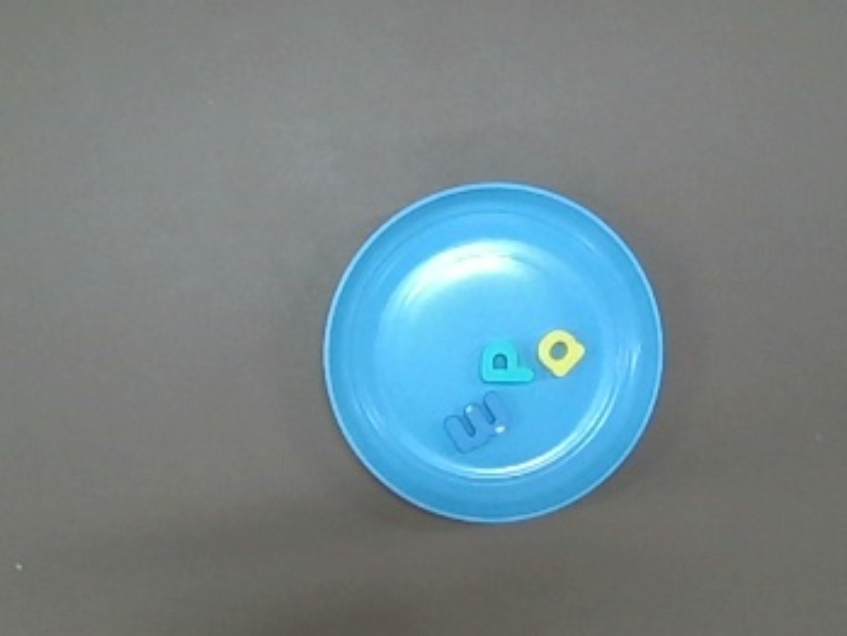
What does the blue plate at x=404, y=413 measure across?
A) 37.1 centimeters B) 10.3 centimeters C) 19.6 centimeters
C
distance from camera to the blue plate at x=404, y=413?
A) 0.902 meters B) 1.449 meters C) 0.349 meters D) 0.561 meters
D
